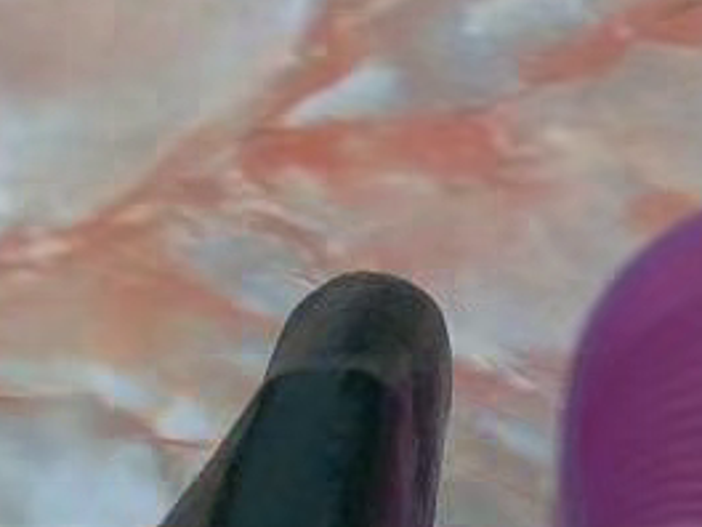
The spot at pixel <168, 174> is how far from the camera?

9.6 in.

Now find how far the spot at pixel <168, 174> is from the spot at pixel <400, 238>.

2.1 in.

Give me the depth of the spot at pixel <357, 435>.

2.7 in.

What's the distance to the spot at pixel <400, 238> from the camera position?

9.2 in.

